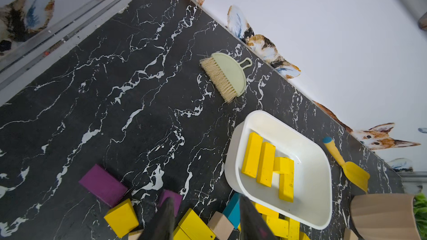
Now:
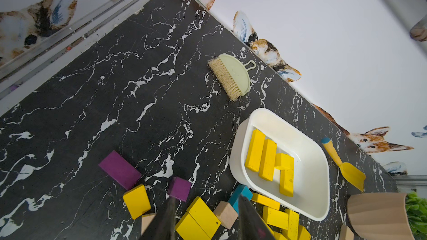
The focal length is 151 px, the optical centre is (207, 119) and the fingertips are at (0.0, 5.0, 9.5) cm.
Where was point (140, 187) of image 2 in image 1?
[126, 203]
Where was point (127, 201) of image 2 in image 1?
[111, 219]
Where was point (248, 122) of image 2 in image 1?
[244, 125]
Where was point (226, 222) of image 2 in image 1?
[222, 234]
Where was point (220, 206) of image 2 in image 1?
[215, 217]
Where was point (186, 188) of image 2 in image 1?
[177, 201]
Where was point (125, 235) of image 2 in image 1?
out of view
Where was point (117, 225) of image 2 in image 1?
out of view
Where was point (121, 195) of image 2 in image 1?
[106, 212]
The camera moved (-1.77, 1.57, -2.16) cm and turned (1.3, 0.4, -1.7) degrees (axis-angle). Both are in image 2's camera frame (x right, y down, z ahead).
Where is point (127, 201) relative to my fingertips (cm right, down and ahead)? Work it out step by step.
Same point in image 1: (111, 219)
Lens distortion: small
Corrected for the turn = (111, 219) rotated by (-1.3, -0.4, 1.7) degrees = (105, 221)
Disparity in x = 105 − 127 = -22 px
Pixels from centre = 105 − 207 = -102 px
Depth = (focal length × move right − pixels from centre × move ahead) ÷ disparity = (151 × (-1.77) − (-102) × (-2.16)) ÷ (-22) = (-267.27 − 220.32) ÷ (-22) = -487.59 ÷ (-22) = 22.2 cm
Right of the camera ≈ -11.9 cm
Down from the camera ≈ 11.2 cm
From the fingertips = (right, down, depth) − fingertips = (-11.9, 11.2, 22.2) − (0.0, 5.0, 9.5) = (-11.9, 6.2, 12.7) cm
Between the fingers? no
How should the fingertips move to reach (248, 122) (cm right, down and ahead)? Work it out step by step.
Same point in image 1: (244, 125)
Lens distortion: small
Corrected for the turn = (244, 125) rotated by (-1.3, -0.4, 1.7) degrees = (243, 130)
Disparity in y = 130 − 122 = 8 px, too small to triangulate
Estimated depth ≈ 30.5 cm
Right of the camera = (x − centre x) × depth ÷ focal length = (248 − 207) × 30.5 ÷ 151 = 8.3 cm
Down from the camera = (y − centre y) × depth ÷ focal length = (122 − 119) × 30.5 ÷ 151 = 0.6 cm
From the fingertips = (right, down, depth) − fingertips = (8.3, 0.6, 30.5) − (0.0, 5.0, 9.5) = (8.3, -4.4, 21.0) cm
Between the fingers? no
